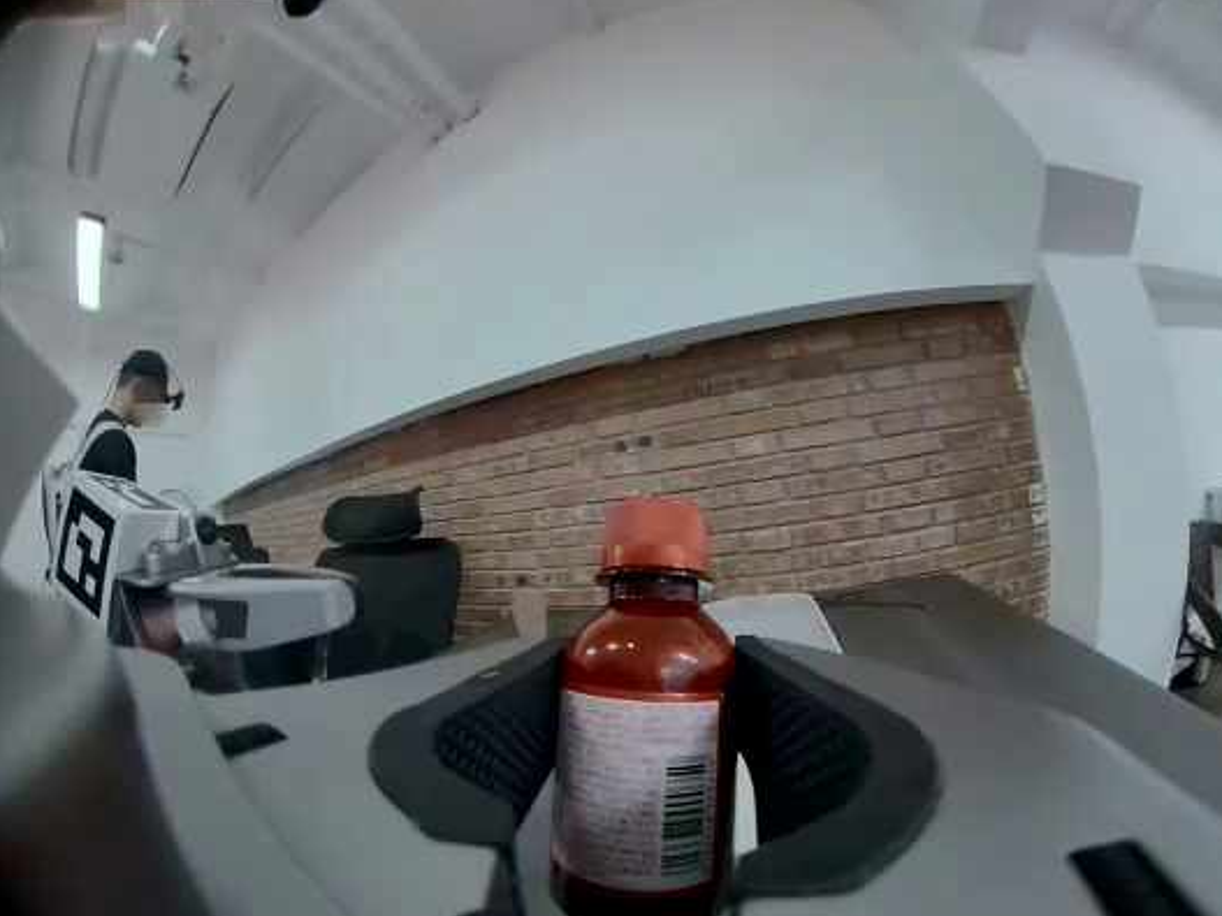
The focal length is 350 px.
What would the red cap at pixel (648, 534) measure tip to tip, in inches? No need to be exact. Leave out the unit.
1

